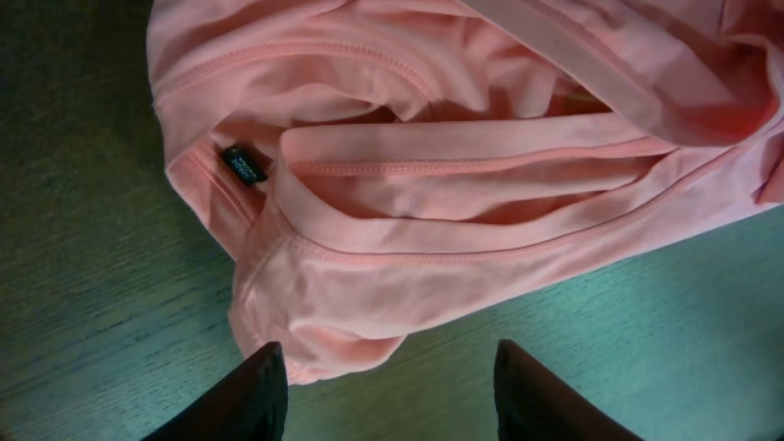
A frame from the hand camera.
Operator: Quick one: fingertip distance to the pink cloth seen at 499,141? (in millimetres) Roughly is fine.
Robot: roughly 106 millimeters
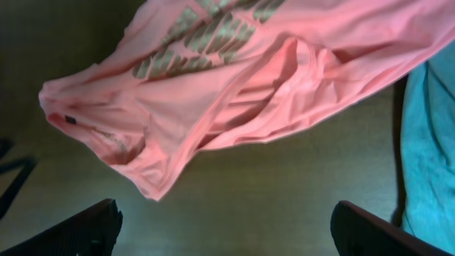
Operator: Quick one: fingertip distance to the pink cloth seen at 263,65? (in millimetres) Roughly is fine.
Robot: roughly 245 millimeters
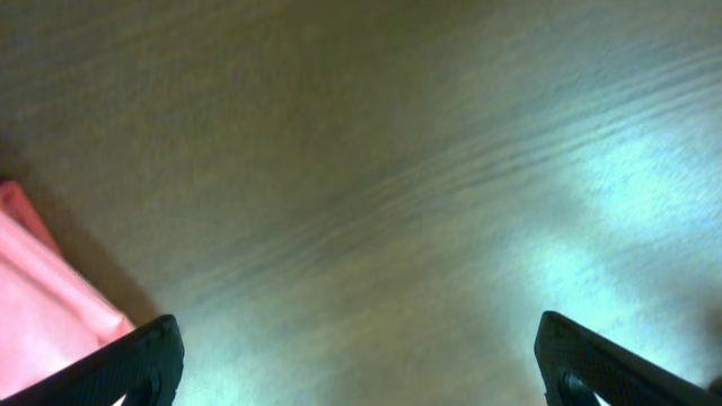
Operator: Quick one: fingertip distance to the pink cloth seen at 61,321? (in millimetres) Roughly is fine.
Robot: roughly 239 millimeters
